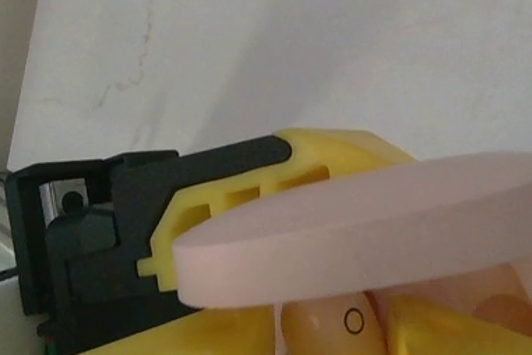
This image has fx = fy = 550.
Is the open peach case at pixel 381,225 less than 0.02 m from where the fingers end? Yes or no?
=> no
